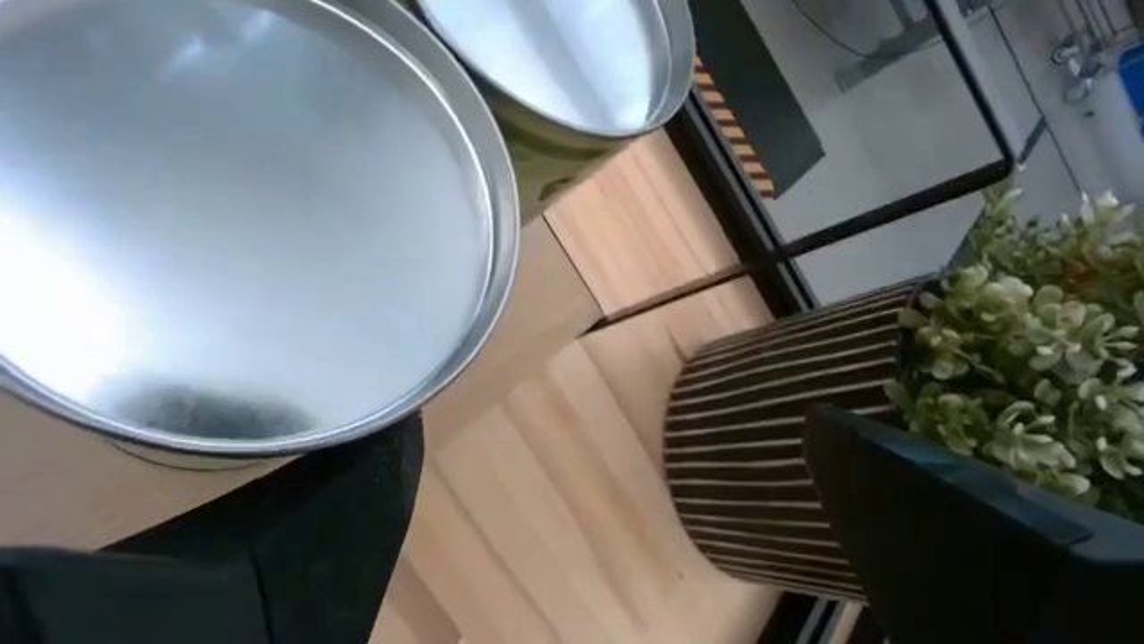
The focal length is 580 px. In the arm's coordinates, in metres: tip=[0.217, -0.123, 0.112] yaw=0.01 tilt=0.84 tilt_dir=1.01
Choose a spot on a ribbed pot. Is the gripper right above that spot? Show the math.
Ribbed pot: pixel (805, 364)
Where the gripper would land: (417, 469)
Offset right in the picture ≈ 0.130 m
Offset up in the picture ≈ 0.042 m
Picture right, in the arm's axes = (cos(yaw), sin(yaw)) = (cos(0.01), sin(0.01)) = (1.000, 0.010)
Picture up, in the arm's axes = (-sin(yaw), cos(yaw)) = (-0.010, 1.000)
Move = offset right × picture right + offset up × picture up = 0.130 × (1.000, 0.010) + 0.042 × (-0.010, 1.000) = (0.130, 0.043) m
Goal = tip + move = (0.217, -0.123) + (0.130, 0.043) = (0.347, -0.080) m
Distance to move = √(0.130² + 0.043²) = 0.137 m
Lined up (within 0.02 m)? 0.137 ≥ 0.02, so no
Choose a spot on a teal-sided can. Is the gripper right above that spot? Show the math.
Teal-sided can: pixel (578, 63)
Where the gripper would land: (417, 469)
Offset right in the picture ≈ -0.019 m (measured in the arm's xy plane; from this camera angle, the point appears right of the landing spot)
Offset up in the picture ≈ 0.063 m
Picture right, in the arm's axes = (cos(yaw), sin(yaw)) = (cos(0.01), sin(0.01)) = (1.000, 0.010)
Picture up, in the arm's axes = (-sin(yaw), cos(yaw)) = (-0.010, 1.000)
Move = offset right × picture right + offset up × picture up = -0.019 × (1.000, 0.010) + 0.063 × (-0.010, 1.000) = (-0.020, 0.063) m
Goal = tip + move = (0.217, -0.123) + (-0.020, 0.063) = (0.197, -0.060) m
Distance to move = √((-0.020)² + 0.063²) = 0.066 m
Lined up (within 0.02 m)? 0.066 ≥ 0.02, so no
